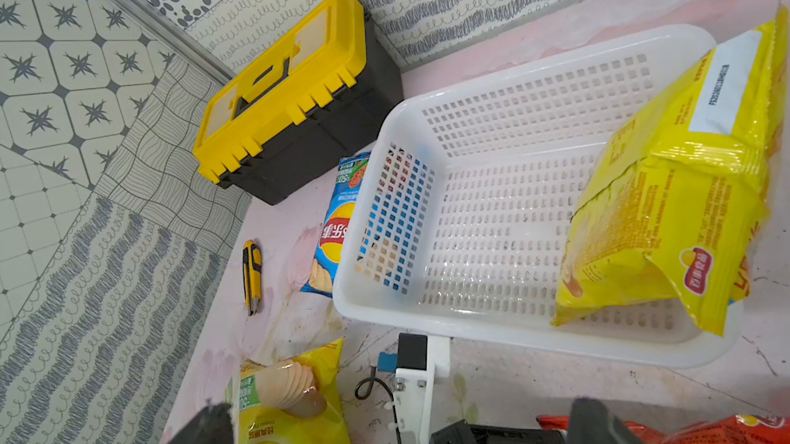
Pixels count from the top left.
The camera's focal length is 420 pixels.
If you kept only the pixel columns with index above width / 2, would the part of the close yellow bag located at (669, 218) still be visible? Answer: yes
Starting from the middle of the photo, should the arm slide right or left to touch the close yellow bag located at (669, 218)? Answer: right
